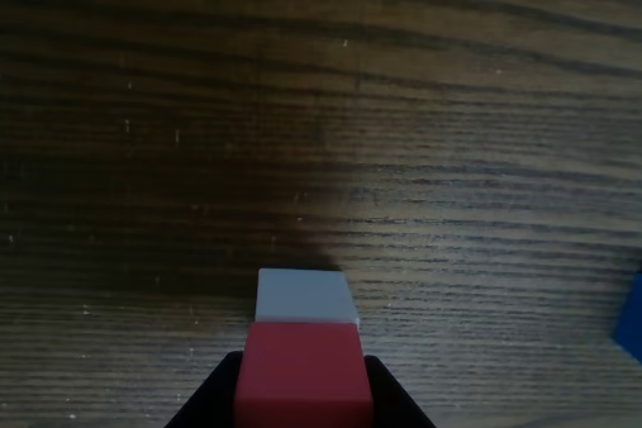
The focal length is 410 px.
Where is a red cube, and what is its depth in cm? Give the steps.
Location: (302, 403)
Endpoints: (237, 389), (369, 389)
Span in pixels = 369 - 237 = 132 px
True span ≈ 2.4 cm
Distance from the camera = focal length * true span / span in pixels = 410 * 2.4 / 132 = 7.5 cm
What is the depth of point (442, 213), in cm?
12.0
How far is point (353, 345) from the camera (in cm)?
8.9
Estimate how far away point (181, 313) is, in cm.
12.7
